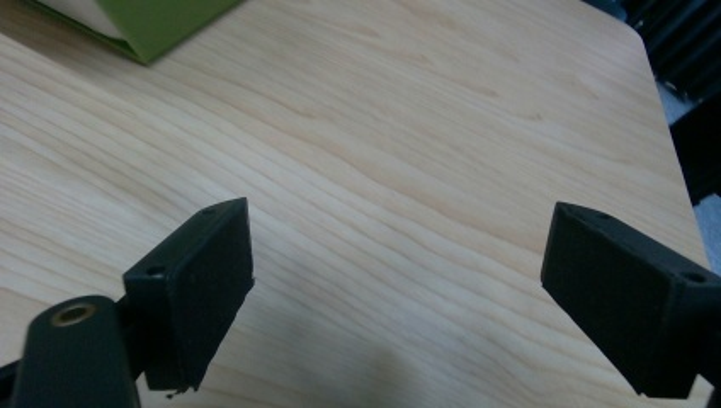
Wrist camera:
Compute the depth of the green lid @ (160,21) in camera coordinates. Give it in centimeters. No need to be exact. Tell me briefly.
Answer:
The range from the camera to the green lid @ (160,21) is 16 cm.
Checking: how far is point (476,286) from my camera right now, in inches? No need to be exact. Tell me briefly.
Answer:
In camera coordinates, point (476,286) has a depth of 6 in.
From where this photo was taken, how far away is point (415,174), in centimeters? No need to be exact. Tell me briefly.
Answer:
Seen from the camera, point (415,174) lies at a depth of 18 cm.
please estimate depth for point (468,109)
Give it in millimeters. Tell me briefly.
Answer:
The estimated depth of point (468,109) from the camera is 217 mm.
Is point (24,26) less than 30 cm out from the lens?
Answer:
Yes.
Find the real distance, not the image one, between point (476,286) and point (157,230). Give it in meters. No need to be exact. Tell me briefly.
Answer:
The actual distance between point (476,286) and point (157,230) is close to 0.12 m.
